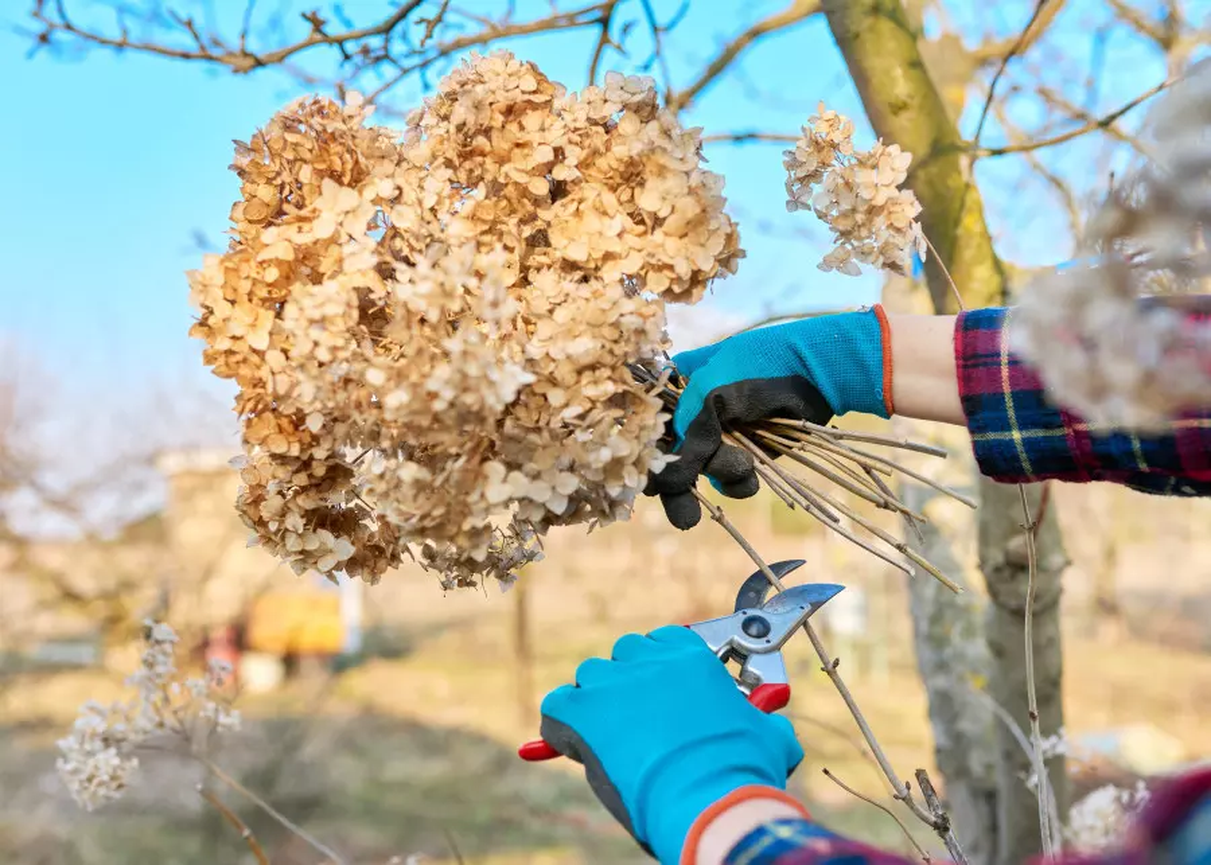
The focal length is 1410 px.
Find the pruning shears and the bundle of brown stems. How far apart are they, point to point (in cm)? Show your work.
Pruning shears: pixel (748, 641), depth ≈ 84.6 cm
Bundle of brown stems: pixel (833, 470), depth ≈ 92.6 cm
Difference in the image plane ≈ 11.9 cm
Depth difference = 92.6 − 84.6 = 8.0 cm
Distance = √(difference in the image plane² + depth difference²) = √(11.9² + 8.0²) = 14.3 cm
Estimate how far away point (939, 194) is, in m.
1.278
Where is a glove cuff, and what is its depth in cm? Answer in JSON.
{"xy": [856, 362], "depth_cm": 87.7}
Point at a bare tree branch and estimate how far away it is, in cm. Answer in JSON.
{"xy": [1079, 129], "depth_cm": 124.1}
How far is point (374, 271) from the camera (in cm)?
76.7
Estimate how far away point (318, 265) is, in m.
0.765
